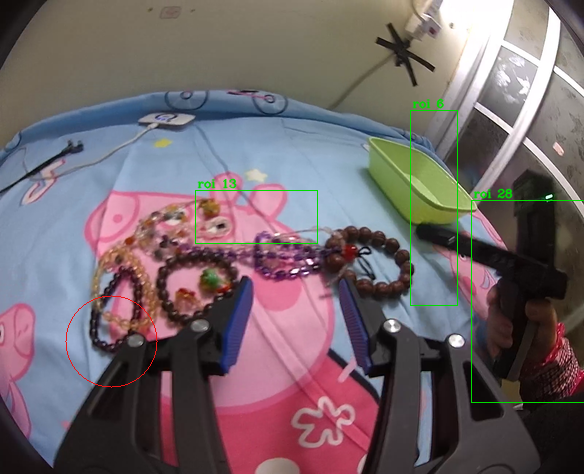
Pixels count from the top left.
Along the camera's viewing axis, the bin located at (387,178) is 29.5cm out.
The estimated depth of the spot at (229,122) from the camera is 34.4cm.
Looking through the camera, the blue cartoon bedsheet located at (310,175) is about 29.1cm away.
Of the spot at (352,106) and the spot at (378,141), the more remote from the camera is the spot at (352,106).
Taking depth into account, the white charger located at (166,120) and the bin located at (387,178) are 35.9cm apart.
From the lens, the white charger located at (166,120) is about 29.4cm away.
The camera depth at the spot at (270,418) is 10.4cm.
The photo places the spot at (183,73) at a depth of 28.9cm.
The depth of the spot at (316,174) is 29.7cm.
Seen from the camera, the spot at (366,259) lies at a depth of 21.6cm.
